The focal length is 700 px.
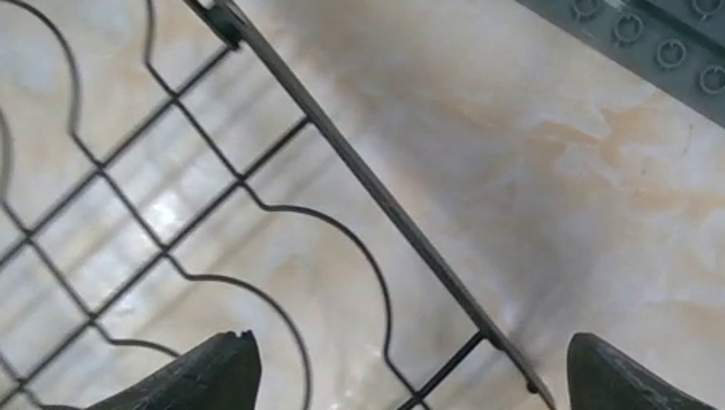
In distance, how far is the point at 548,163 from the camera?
23.6cm

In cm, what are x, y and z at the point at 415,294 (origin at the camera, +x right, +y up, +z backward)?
(1.9, -3.1, -24.3)

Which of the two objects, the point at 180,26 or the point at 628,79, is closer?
the point at 628,79

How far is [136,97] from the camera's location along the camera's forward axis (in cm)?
27.0

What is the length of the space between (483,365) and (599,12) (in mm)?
124

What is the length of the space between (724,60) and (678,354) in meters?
0.097

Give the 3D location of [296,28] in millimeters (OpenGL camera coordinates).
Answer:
(-23, 63, -258)

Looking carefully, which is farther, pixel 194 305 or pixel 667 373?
pixel 194 305

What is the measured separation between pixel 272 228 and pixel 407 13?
0.295 ft

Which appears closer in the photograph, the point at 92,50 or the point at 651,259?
the point at 651,259

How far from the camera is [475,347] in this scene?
238 millimetres

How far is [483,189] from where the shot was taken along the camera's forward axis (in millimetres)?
240

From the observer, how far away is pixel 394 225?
0.808 feet

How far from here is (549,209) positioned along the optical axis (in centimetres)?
23.5

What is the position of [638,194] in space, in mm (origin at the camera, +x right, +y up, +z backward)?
(93, 4, -229)

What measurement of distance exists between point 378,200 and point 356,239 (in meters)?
0.016

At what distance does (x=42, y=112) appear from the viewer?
0.914ft

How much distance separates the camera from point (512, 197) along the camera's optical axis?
23.8cm

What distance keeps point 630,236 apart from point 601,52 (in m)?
0.063

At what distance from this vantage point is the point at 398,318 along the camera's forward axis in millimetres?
244

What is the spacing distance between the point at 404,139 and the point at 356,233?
0.037 m
